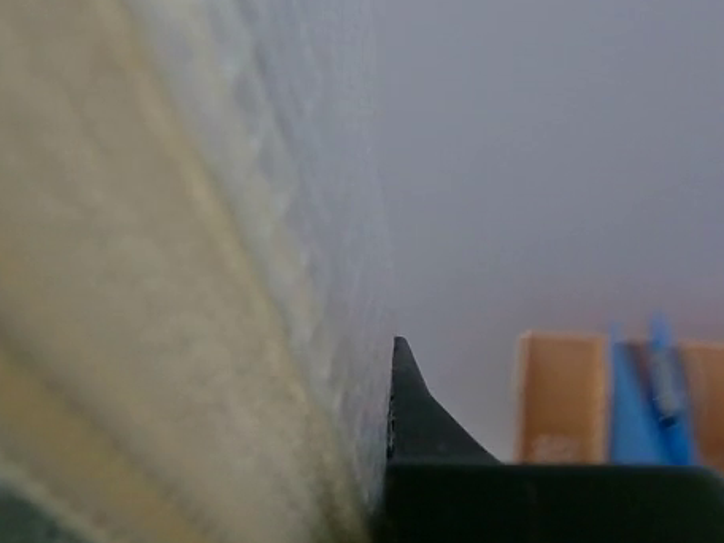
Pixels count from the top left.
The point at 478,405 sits 0.629m from the camera.
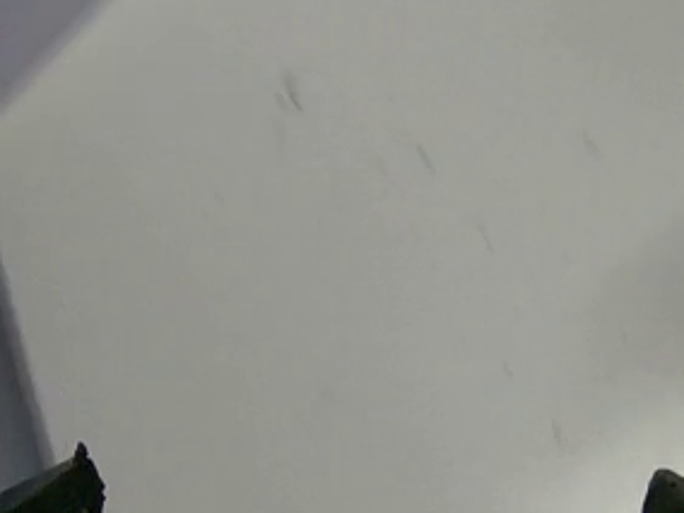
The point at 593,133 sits 0.444m from the camera.
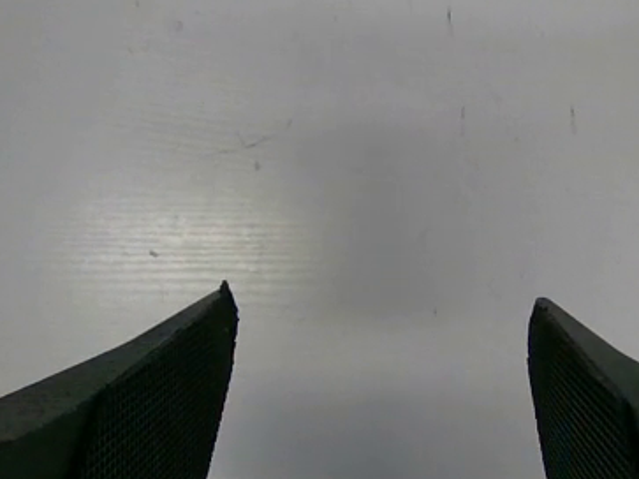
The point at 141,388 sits 0.104m from the camera.
